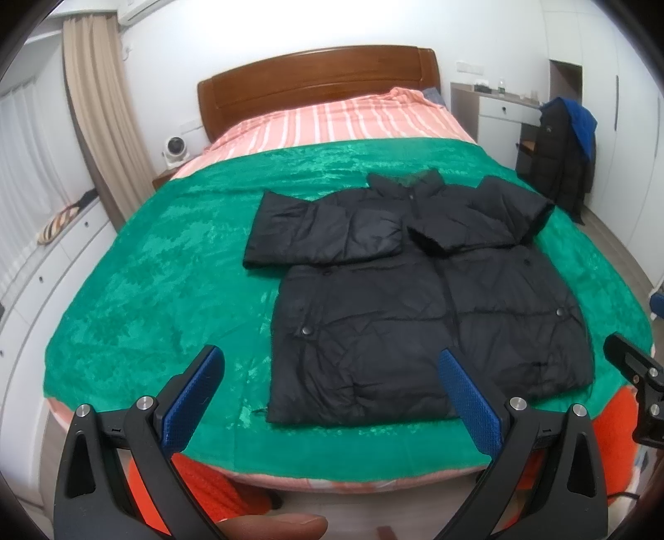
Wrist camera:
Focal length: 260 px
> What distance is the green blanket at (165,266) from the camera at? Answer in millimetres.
Around 568 mm.
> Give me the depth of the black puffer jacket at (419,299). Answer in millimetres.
Around 350 mm.
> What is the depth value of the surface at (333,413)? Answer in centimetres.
Around 27.6 cm.
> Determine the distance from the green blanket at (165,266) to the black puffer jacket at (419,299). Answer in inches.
Around 23.6 in.
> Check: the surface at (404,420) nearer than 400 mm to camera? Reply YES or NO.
YES.
